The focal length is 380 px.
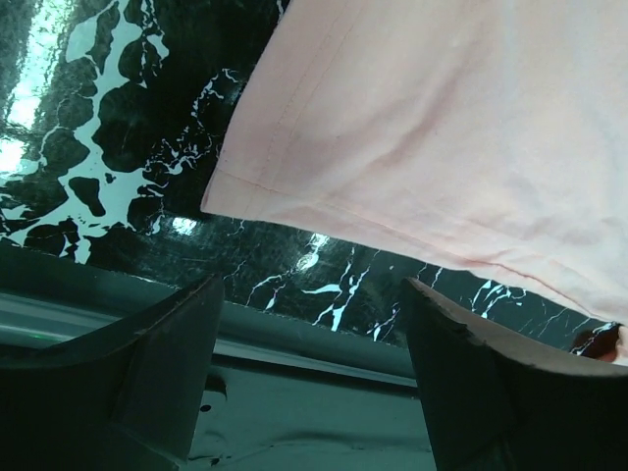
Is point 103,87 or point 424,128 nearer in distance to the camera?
point 103,87

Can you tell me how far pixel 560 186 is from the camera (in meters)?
0.222

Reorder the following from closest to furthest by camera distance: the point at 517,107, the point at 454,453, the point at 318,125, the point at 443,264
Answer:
the point at 454,453, the point at 318,125, the point at 517,107, the point at 443,264

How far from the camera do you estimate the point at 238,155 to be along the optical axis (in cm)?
14.5

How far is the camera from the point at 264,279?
0.641 feet

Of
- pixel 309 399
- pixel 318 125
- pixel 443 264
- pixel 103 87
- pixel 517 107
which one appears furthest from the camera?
pixel 309 399

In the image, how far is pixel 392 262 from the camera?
217mm

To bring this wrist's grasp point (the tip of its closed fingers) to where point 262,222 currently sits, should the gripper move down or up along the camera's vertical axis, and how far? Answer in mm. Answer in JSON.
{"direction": "up", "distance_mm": 27}

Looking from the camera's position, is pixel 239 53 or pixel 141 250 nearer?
pixel 239 53

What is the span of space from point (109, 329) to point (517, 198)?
0.212 metres

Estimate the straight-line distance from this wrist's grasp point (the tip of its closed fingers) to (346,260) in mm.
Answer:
60

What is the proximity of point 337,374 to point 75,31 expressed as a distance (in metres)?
0.228

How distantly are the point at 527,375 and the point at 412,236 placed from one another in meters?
0.150

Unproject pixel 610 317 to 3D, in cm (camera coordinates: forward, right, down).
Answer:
(32.4, 25.3, 6.7)

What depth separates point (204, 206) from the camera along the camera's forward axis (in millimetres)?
155

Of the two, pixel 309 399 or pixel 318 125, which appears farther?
pixel 309 399

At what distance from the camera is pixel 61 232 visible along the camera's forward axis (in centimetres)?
15.1

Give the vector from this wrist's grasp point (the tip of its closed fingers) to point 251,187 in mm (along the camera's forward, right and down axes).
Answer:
(6, -24, -40)

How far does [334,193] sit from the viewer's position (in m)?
0.178

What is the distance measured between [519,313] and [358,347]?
13.3cm

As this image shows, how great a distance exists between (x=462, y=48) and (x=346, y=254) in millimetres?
109

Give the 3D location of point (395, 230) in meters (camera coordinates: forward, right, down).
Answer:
(0.204, 0.043, -0.005)

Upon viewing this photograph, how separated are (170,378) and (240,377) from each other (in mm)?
136

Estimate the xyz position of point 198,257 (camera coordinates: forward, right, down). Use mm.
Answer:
(177, -54, 9)

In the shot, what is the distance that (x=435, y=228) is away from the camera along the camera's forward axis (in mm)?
210

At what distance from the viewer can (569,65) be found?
7.09 inches

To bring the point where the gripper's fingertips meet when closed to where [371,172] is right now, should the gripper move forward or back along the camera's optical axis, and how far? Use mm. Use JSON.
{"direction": "forward", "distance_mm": 30}
